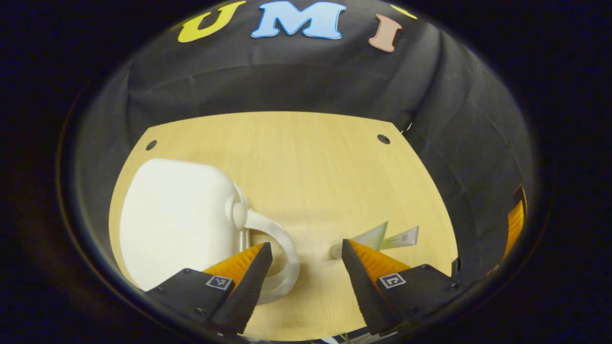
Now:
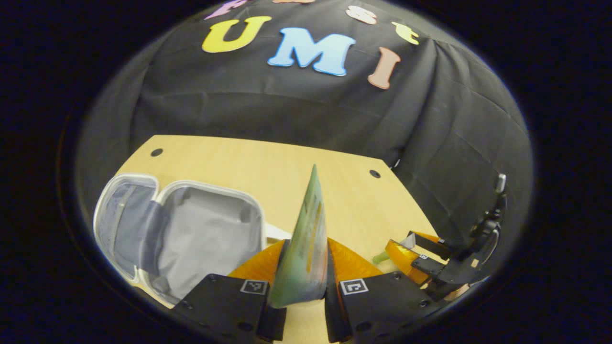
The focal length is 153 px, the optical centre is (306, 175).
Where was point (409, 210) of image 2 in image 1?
[419, 182]
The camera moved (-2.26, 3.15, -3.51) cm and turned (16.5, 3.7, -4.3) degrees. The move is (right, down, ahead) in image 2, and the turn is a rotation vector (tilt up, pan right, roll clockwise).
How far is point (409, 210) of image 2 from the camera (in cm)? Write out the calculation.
In image 1: (419, 182)
Lens distortion: too large to triangulate
Estimated depth: about 46.0 cm
